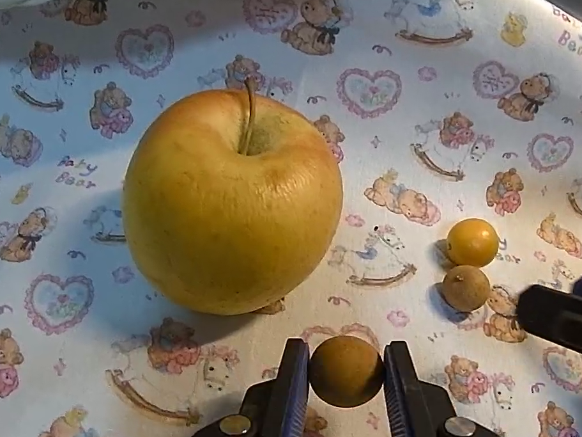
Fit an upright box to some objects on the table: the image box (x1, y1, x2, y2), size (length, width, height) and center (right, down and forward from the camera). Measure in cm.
yellow apple: [123, 90, 342, 315], [7.5, 6.5, 7.4], [-2.3, 0.1, 15.3] cm

